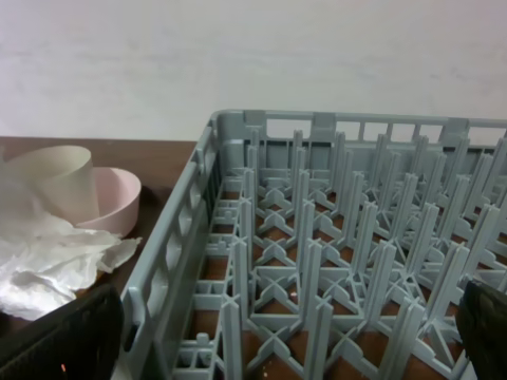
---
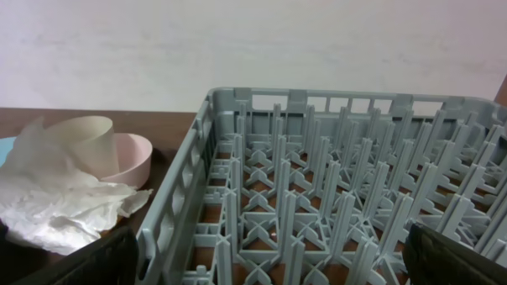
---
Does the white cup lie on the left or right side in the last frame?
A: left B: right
A
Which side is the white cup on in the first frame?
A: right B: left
B
